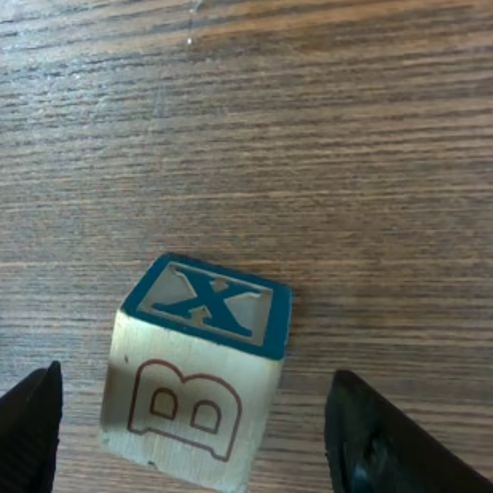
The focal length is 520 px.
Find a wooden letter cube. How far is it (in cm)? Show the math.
Location: (205, 315)
Edges: (112, 349), (275, 393)
Apparent size = sqrt((275 - 112)^2 + (393 - 349)^2) = 169 px
True size ≈ 2.9 cm
Depth = focal length * true size / apparent size = 520 * 2.9 / 169 = 8.9 cm
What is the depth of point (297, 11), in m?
0.096
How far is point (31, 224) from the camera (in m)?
0.122
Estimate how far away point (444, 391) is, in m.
0.109
